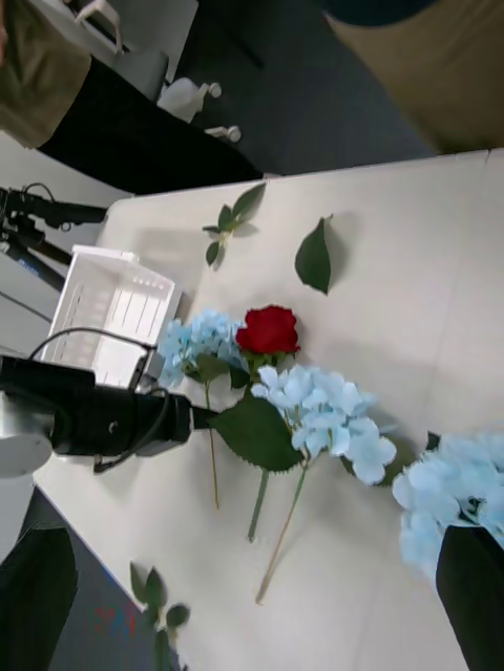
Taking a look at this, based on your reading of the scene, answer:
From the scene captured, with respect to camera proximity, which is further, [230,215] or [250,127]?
[250,127]

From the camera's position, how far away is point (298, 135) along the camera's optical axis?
1.70 metres

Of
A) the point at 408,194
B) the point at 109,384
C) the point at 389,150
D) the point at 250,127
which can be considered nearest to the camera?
the point at 408,194

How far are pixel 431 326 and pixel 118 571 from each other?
2.147ft

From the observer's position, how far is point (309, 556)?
0.48m

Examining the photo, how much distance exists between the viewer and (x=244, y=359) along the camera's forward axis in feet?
1.88

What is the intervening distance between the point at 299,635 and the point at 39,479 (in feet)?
2.50

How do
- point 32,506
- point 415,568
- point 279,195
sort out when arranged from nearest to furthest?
point 415,568
point 279,195
point 32,506

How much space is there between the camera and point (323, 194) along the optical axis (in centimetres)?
58.5

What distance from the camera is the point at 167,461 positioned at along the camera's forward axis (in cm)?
68.7

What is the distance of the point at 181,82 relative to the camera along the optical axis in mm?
2229

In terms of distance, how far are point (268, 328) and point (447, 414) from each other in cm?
22.9

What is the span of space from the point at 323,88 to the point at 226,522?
1.71 meters

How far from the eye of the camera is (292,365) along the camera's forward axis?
1.827 ft

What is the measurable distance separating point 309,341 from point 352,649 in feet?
1.13

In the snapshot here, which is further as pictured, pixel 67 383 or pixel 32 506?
pixel 32 506

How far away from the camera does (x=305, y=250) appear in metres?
0.57

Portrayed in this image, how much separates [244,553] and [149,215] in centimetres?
69.1

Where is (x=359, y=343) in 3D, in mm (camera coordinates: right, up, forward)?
(136, -8, 498)

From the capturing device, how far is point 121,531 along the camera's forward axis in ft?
2.40

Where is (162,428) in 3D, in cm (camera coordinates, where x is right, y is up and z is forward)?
(-10.1, -10.9, 49.4)

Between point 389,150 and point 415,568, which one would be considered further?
point 389,150

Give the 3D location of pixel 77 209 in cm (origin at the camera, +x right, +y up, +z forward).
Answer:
(-42.0, 31.8, 101.8)
